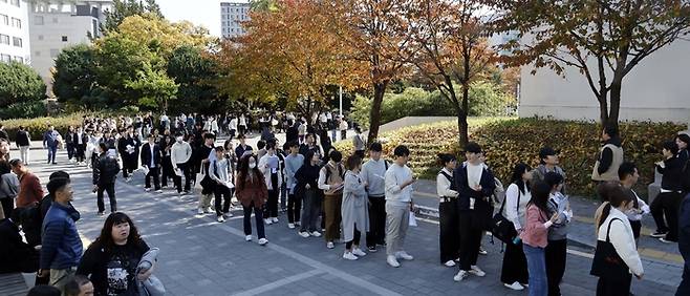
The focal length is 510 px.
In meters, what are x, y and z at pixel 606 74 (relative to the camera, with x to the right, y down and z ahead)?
(8.32, -2.35, 16.09)

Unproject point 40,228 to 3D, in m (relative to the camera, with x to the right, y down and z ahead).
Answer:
(-4.11, 1.08, 6.83)

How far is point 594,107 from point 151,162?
14360 millimetres

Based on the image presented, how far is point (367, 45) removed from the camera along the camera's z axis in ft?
50.4

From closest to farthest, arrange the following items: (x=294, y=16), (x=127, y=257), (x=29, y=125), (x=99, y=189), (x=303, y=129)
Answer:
(x=127, y=257)
(x=99, y=189)
(x=294, y=16)
(x=303, y=129)
(x=29, y=125)

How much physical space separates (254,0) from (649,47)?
41.7m

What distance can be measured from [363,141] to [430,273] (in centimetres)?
866

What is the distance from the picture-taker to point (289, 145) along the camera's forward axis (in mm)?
10539

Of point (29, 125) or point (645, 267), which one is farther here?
point (29, 125)

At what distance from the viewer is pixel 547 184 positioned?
17.9ft

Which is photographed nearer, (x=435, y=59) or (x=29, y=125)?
(x=435, y=59)

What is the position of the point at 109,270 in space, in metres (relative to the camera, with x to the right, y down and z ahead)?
(-1.91, 0.99, 4.12)

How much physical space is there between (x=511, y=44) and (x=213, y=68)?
26345mm

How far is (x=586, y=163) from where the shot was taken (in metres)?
12.4

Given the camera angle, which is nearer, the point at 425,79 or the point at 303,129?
the point at 425,79

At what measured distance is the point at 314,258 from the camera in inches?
322

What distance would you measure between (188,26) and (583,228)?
46708 mm

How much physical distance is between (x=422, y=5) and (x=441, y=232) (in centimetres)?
828

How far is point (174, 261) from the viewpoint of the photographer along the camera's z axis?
26.6 ft

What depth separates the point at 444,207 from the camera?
24.5ft

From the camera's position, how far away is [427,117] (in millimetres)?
26016

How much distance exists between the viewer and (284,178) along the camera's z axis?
11.2m

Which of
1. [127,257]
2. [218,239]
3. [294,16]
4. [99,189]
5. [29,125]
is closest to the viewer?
[127,257]
